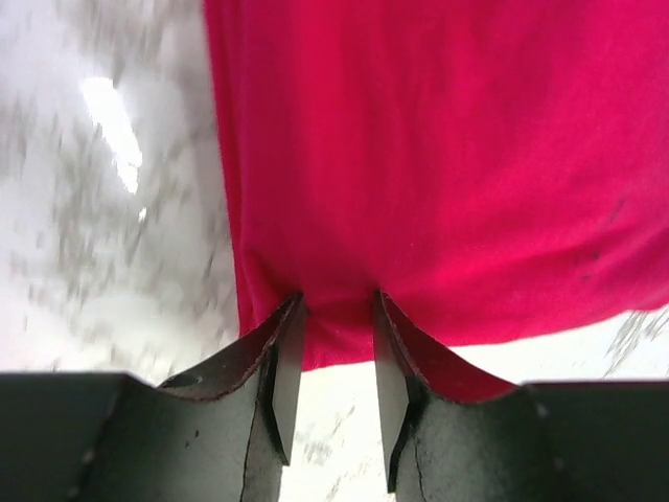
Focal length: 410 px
the surface at (629, 390) vs the surface at (73, 290) nearer = the surface at (629, 390)
the surface at (332, 457) vs the surface at (377, 238) nearer = the surface at (377, 238)
the shirt seen at (439, 157) distance from lens = 5.4 inches
